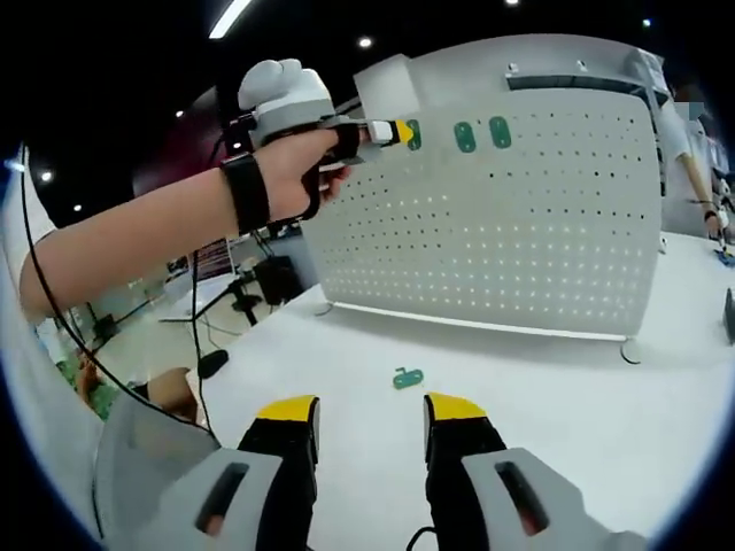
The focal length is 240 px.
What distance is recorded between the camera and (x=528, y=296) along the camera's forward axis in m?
0.322

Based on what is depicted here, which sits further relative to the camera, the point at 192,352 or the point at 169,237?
the point at 192,352

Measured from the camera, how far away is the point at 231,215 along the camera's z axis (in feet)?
0.442

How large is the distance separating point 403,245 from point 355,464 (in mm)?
351

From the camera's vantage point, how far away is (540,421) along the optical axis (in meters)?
0.201

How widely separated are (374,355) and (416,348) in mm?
73

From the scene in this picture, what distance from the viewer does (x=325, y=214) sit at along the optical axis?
0.503 m

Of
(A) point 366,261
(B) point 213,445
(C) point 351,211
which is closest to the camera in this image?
(B) point 213,445

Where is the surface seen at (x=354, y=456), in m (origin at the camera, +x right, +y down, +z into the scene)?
(-0.021, 0.209, 0.240)

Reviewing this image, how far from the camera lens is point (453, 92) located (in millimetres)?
1948

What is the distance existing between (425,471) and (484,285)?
0.287m

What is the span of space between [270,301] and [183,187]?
295.2 cm

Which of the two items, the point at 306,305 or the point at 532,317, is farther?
the point at 306,305

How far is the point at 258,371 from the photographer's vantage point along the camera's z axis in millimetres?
442

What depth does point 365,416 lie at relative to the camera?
29.6cm

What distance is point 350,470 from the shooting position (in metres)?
0.222

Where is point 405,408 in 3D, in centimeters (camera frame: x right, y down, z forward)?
(4.6, 16.7, 29.4)

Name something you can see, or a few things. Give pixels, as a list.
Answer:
- smooth white worktop (575,389)
